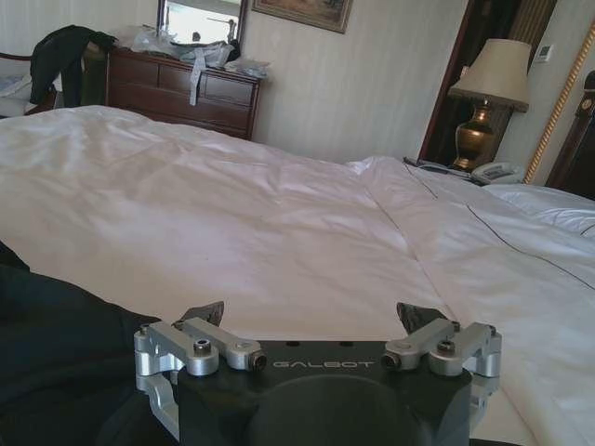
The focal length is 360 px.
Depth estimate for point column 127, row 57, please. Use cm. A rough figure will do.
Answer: 271 cm
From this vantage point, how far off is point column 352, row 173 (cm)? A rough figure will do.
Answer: 148 cm
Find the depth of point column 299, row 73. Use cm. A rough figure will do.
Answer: 325 cm
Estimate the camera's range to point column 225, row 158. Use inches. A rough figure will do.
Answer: 43 in
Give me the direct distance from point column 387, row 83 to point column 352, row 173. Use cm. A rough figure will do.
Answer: 220 cm
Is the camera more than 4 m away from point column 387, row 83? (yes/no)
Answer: no
